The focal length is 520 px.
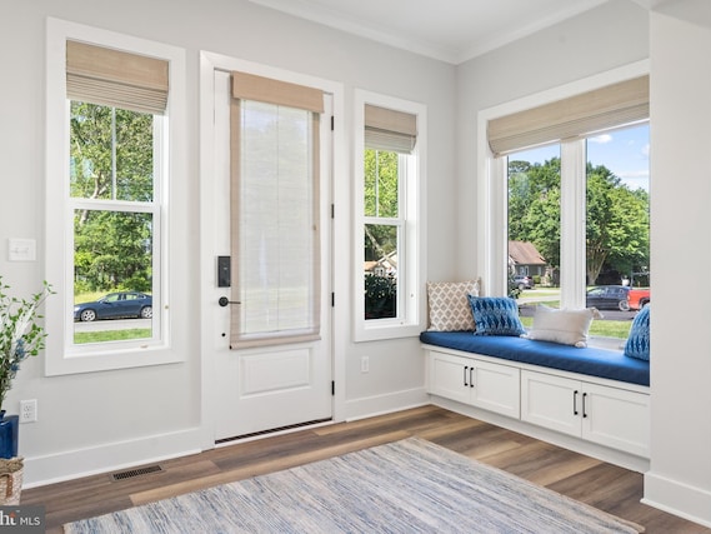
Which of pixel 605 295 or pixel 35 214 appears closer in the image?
pixel 35 214

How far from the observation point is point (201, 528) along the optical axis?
242 centimetres

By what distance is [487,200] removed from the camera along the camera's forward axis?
4.51 m

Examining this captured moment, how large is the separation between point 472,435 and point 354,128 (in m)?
2.46

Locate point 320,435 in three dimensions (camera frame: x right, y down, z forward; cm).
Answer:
(-25, 119, 370)

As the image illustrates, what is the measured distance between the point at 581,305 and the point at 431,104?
210 cm

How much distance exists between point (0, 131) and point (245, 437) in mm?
2345

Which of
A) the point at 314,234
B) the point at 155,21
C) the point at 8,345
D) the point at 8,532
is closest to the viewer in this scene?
the point at 8,532

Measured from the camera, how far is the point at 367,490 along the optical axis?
9.21ft

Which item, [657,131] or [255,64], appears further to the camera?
[255,64]

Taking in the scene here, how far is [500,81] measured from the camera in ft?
14.3

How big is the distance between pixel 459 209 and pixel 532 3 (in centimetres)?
172

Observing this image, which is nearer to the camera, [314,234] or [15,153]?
[15,153]

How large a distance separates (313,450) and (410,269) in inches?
70.5

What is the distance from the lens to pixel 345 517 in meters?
2.52

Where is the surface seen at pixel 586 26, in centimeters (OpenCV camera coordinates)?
(164, -170, 370)

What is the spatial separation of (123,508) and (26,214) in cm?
164

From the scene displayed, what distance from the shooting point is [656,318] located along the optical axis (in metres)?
2.64

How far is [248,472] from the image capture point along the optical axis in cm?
307

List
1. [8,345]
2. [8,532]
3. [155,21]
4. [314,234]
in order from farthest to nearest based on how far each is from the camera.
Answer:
[314,234] → [155,21] → [8,345] → [8,532]

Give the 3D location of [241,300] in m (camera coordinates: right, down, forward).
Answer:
(-0.78, 0.23, 3.58)

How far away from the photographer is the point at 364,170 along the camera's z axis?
4214 mm

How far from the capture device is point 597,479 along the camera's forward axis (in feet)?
9.70
